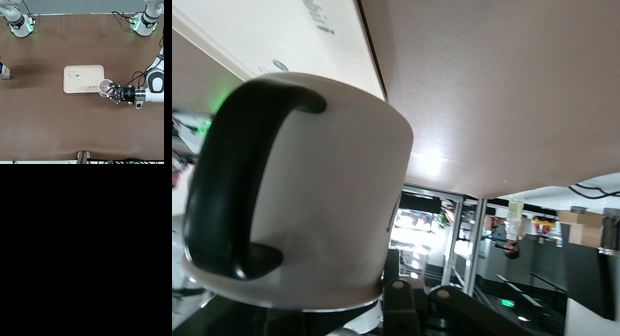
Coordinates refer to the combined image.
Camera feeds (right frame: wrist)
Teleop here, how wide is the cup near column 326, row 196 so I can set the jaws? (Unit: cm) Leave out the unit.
7.2
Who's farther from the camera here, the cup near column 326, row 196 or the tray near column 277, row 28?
tray
